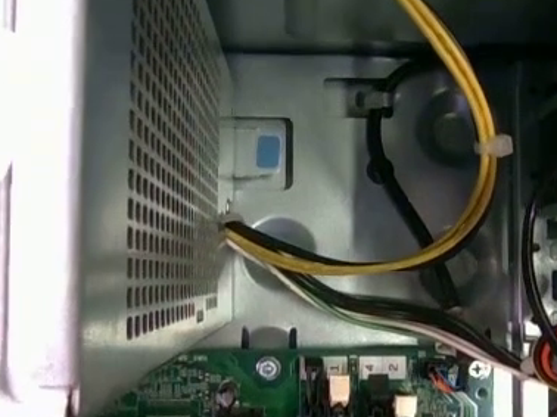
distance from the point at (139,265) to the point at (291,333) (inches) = 5.0
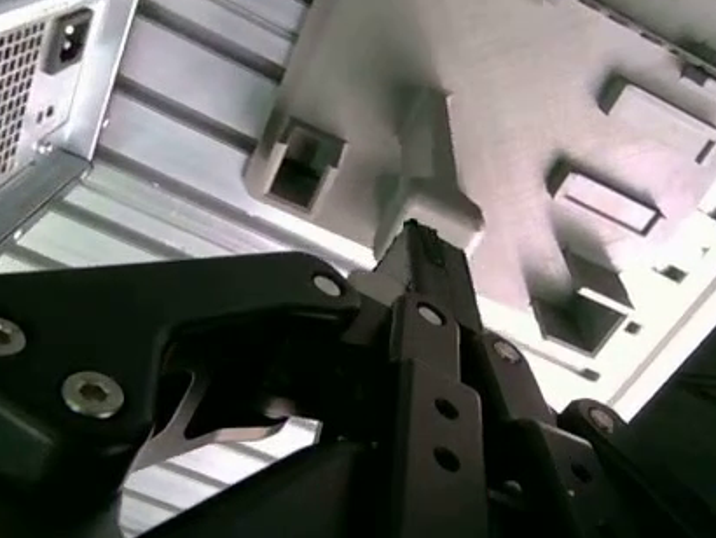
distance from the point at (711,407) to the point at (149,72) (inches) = 52.2
